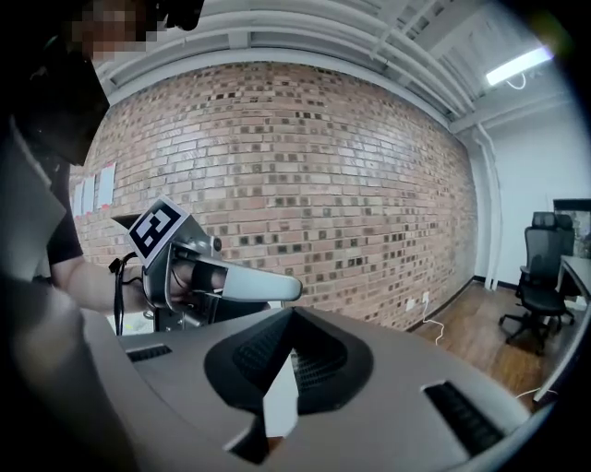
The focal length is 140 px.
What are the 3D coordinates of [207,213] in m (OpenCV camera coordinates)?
(-0.428, -0.103, 0.615)

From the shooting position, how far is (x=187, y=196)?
0.591 m

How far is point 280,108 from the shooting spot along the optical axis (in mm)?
652

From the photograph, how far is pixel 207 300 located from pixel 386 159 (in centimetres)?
113.8

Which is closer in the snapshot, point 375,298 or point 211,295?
point 211,295

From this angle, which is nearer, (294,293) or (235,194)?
(294,293)

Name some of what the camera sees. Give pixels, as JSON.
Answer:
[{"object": "dark short sleeve", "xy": [63, 247]}]

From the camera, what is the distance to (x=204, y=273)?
0.362 feet

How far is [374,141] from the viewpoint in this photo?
2.525ft

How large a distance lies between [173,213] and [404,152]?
4.416 ft

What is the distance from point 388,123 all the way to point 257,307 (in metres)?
1.382

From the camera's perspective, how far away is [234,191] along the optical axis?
0.635m

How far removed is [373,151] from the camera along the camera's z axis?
769 millimetres

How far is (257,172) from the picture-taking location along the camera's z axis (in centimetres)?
65.0

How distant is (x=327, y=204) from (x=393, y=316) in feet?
3.290

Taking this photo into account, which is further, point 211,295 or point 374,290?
point 374,290

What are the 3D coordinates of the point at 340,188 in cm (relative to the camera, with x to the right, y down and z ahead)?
(25.2, -25.5, 73.2)

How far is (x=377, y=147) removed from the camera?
2.538 ft
